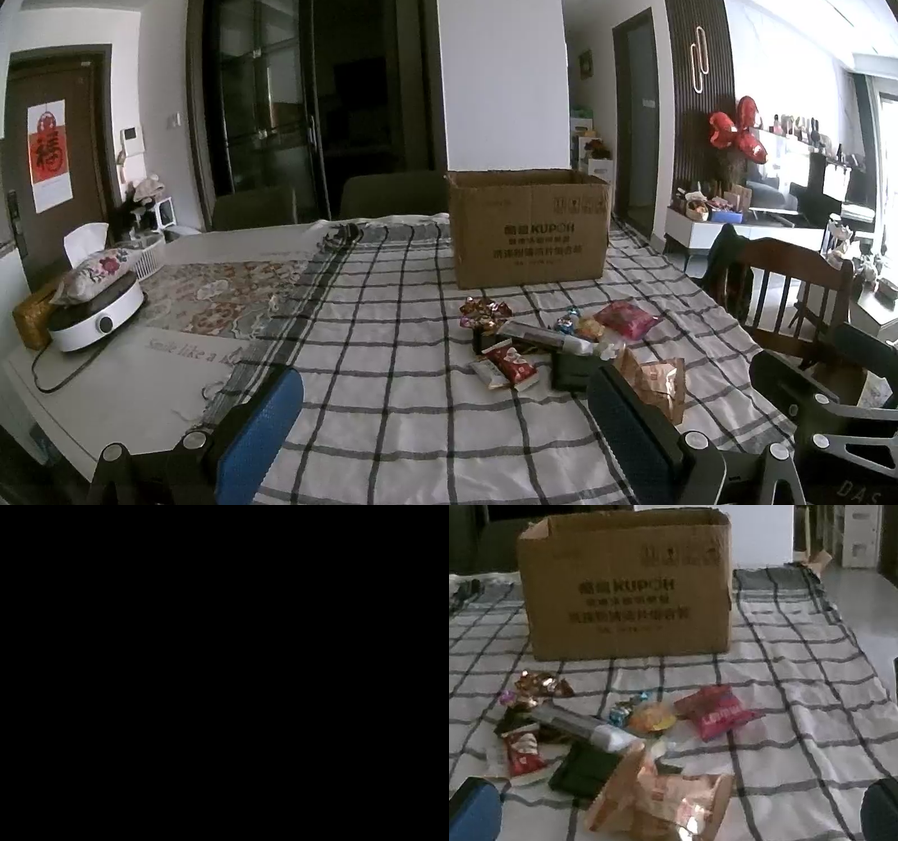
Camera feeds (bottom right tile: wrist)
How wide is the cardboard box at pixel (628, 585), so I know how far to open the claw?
9 in.
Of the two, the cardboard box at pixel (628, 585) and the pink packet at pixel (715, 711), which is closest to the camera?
The pink packet.
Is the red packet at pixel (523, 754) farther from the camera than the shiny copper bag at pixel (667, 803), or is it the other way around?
The red packet.
